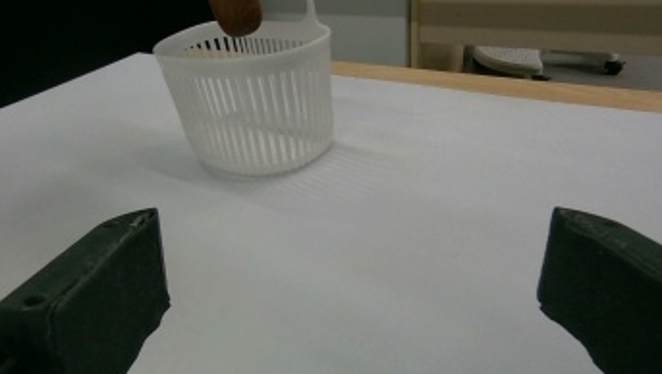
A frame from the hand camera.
- Give an estimate of the distance between the point at (x=56, y=6) and the point at (x=556, y=344). Give it in metres. Roughly is fine. Reply in plain English.
- Measured point to point, the point at (x=56, y=6) and the point at (x=556, y=344) are 0.98 m apart.
- I'm trying to figure out how much farther back the point at (x=498, y=22) is than the point at (x=556, y=344). Any idea? Give it in metres. Roughly is fine. Reply in plain English.
- The extra depth of the point at (x=498, y=22) over the point at (x=556, y=344) is 1.15 m.
- How far into the scene is the point at (x=319, y=8), counting from the camera? Give it in metres. Roughly is fine. Reply in plain English.
- Judging by eye, the point at (x=319, y=8) is 1.61 m from the camera.
- Which is more close to camera, the point at (x=134, y=149) or the point at (x=56, y=6)? Reply in plain English.
- Between the point at (x=56, y=6) and the point at (x=134, y=149), the nearer to the camera turns out to be the point at (x=134, y=149).
- Estimate the true distance between the point at (x=319, y=8) and the point at (x=313, y=247). Give it in metres. Roughly is fine. Reply in plain English.
- The point at (x=319, y=8) and the point at (x=313, y=247) sit about 1.53 m from each other.
